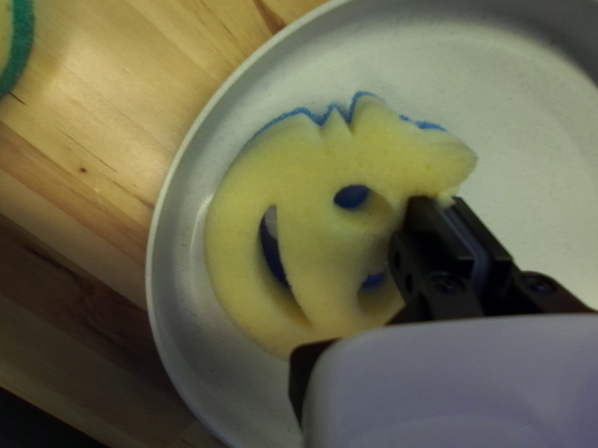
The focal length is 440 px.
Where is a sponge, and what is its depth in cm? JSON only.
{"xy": [316, 166], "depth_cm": 15.1}
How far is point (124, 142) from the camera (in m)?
0.187
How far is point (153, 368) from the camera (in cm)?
23.0
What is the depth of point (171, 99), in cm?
18.2
